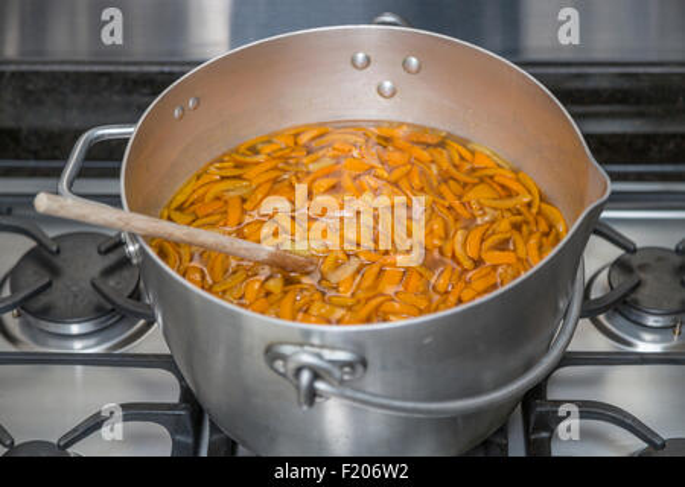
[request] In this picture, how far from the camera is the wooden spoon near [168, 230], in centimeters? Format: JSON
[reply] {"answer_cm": 84.7}
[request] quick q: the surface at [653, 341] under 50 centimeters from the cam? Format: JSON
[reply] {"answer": false}
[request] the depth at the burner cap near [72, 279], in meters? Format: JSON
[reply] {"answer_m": 1.045}
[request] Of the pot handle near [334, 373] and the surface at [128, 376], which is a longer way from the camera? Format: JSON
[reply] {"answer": "surface at [128, 376]"}
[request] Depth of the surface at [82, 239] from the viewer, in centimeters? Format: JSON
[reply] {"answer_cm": 108.0}
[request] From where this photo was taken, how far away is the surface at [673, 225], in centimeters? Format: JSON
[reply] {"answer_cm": 111.2}
